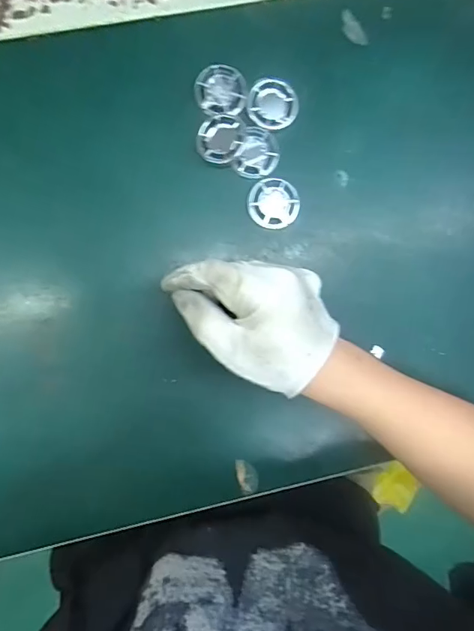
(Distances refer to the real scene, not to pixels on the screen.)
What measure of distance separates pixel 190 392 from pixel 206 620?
17.1cm

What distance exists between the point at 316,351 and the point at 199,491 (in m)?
0.17

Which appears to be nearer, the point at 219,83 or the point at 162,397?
the point at 219,83

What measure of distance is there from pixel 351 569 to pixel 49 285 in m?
0.35

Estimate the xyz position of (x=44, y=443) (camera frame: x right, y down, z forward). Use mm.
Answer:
(-161, 107, 374)

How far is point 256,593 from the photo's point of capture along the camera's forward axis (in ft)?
1.22

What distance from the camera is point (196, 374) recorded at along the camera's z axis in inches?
15.60

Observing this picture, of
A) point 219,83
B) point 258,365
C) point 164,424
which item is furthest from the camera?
point 164,424

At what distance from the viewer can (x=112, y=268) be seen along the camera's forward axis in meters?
0.38

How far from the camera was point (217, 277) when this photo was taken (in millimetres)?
296

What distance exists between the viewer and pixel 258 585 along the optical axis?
0.38m

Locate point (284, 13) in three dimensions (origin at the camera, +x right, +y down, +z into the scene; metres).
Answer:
(0.040, -0.251, 0.370)

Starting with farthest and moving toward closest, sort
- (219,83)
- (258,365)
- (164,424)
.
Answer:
(164,424) > (219,83) > (258,365)

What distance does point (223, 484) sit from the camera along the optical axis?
0.38 metres

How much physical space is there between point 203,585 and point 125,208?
0.32 meters

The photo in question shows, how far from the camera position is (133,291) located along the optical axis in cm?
38.8

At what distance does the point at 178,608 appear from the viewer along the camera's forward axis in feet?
1.08

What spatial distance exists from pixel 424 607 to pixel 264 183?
0.34 metres

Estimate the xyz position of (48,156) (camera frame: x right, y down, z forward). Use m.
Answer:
(-0.153, -0.129, 0.361)

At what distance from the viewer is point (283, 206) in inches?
14.18

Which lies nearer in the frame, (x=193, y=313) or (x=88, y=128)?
(x=193, y=313)

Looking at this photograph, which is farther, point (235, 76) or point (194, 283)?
point (235, 76)

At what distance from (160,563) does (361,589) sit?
16.8cm
